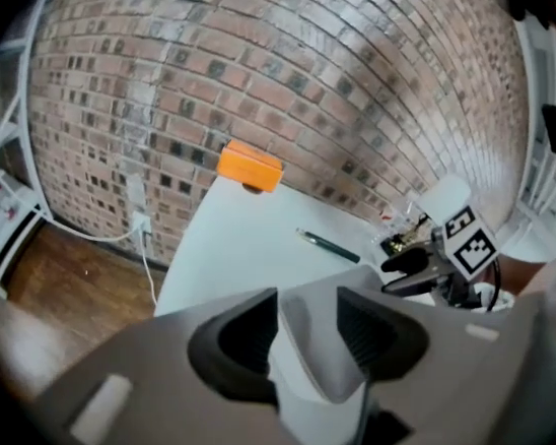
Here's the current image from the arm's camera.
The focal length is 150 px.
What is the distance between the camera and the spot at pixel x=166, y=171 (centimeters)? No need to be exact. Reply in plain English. The spot at pixel x=166, y=171 is at a depth of 44cm.
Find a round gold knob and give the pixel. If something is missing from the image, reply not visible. not visible
